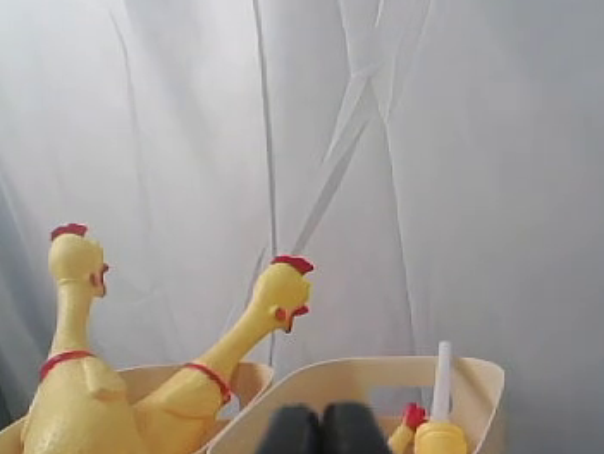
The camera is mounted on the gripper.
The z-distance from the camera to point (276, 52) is eighty-six centimetres.
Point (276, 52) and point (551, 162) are twenty-nine centimetres apart.
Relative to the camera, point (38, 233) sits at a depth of one hundred six centimetres.
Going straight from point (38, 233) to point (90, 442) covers fifty-one centimetres.
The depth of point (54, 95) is one hundred one centimetres.
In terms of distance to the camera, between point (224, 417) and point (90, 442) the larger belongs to point (224, 417).
